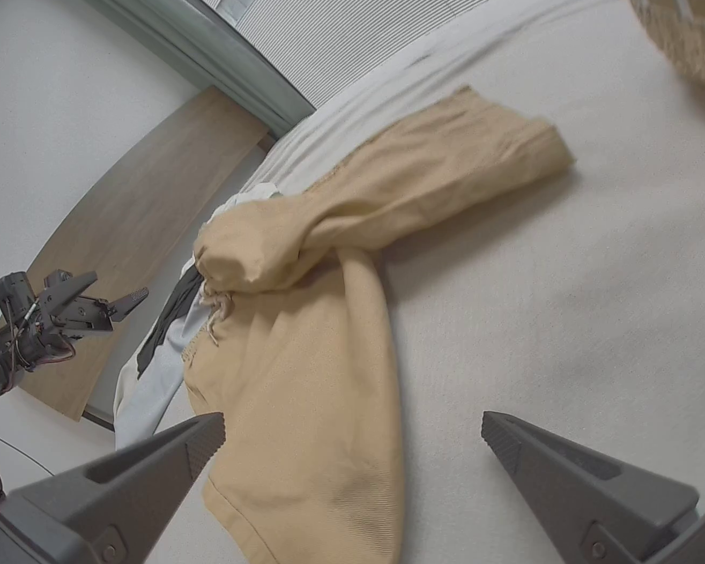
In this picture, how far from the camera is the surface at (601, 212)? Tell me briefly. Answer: That's 10.1 cm.
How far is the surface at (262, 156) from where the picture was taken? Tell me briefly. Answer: 134.2 cm from the camera.
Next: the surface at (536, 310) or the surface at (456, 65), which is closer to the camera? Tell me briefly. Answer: the surface at (536, 310)
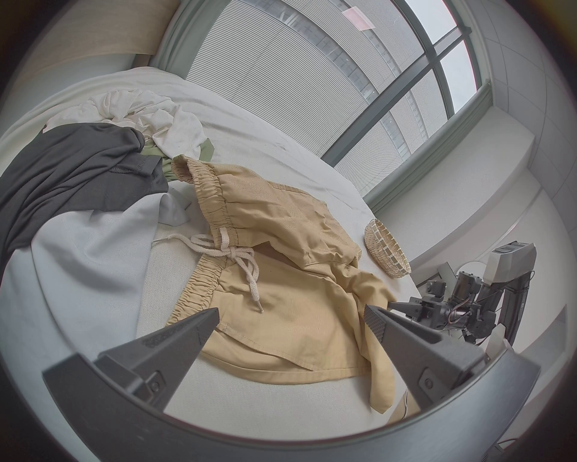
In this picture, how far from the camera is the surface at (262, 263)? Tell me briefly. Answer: That's 21.2 cm.
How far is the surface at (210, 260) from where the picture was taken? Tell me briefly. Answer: 16.9 cm from the camera.
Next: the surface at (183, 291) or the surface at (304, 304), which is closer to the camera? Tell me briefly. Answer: the surface at (183, 291)
